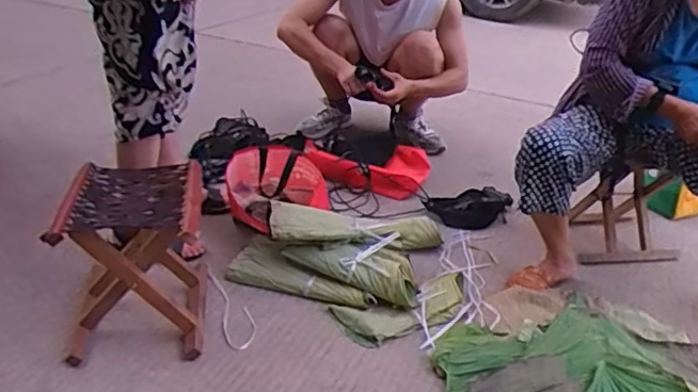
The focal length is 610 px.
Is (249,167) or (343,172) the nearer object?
(249,167)

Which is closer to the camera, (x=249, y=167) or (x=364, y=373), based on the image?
(x=364, y=373)

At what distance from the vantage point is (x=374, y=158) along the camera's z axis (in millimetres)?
2171

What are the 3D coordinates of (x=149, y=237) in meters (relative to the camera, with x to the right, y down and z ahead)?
(-0.441, 0.091, 1.358)

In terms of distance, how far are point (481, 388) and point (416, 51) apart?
123.5 cm

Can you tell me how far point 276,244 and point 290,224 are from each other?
92mm

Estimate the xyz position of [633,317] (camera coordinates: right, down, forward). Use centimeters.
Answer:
(71.5, 30.7, 154.0)

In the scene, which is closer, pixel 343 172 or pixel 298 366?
pixel 298 366

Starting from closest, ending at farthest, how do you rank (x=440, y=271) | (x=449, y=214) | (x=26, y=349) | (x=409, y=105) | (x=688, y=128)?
1. (x=26, y=349)
2. (x=688, y=128)
3. (x=440, y=271)
4. (x=449, y=214)
5. (x=409, y=105)

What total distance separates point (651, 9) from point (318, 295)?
42.32 inches

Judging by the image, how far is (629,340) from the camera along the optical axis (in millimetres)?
1320

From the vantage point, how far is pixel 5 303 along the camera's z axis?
142.3 cm

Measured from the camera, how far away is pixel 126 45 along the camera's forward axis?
1.263 metres

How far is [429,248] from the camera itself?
1754mm

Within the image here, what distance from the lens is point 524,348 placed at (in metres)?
1.283

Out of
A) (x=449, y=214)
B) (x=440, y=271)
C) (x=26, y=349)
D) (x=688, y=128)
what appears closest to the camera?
(x=26, y=349)

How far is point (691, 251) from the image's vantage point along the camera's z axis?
1891mm

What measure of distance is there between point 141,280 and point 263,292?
0.347 m

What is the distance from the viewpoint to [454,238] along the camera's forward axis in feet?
6.061

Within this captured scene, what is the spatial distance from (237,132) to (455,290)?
105.6 cm

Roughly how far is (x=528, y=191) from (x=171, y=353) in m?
0.898

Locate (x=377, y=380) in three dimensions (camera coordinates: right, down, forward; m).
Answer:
(0.060, 0.394, 1.302)

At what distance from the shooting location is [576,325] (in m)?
1.280
